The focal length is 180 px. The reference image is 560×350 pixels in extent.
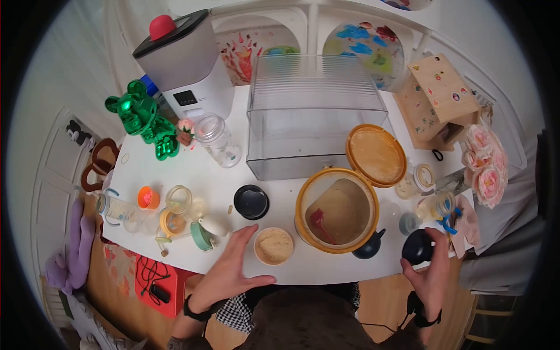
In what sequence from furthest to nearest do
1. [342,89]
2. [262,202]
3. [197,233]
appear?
[342,89] > [262,202] > [197,233]

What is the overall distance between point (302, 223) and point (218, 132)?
0.753ft

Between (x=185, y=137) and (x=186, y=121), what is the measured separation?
5.1cm

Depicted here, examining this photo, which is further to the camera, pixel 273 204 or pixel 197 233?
pixel 273 204

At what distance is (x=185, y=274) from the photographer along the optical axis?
58.3cm

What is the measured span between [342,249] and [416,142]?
0.442 metres

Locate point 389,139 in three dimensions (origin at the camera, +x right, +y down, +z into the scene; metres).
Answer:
(0.227, -0.072, 0.308)

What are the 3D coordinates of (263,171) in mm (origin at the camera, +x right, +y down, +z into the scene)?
(-36, -8, 436)

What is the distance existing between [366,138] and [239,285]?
1.144ft

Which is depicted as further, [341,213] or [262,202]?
[262,202]

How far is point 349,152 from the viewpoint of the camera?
281 mm

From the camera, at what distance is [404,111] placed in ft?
1.518

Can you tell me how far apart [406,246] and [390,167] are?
0.499ft

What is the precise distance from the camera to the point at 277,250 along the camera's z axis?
12.11 inches

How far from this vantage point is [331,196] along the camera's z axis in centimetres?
36.2

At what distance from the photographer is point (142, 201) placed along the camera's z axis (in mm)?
394

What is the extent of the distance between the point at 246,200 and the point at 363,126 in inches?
11.64

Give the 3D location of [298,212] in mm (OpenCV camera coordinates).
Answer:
(30, 53, 246)

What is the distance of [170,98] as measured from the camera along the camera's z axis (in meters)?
0.387

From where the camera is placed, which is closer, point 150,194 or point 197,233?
point 197,233

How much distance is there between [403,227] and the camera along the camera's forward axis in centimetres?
34.9

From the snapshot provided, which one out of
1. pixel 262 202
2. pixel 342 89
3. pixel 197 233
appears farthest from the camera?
pixel 342 89

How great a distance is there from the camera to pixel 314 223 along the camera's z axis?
0.338 meters
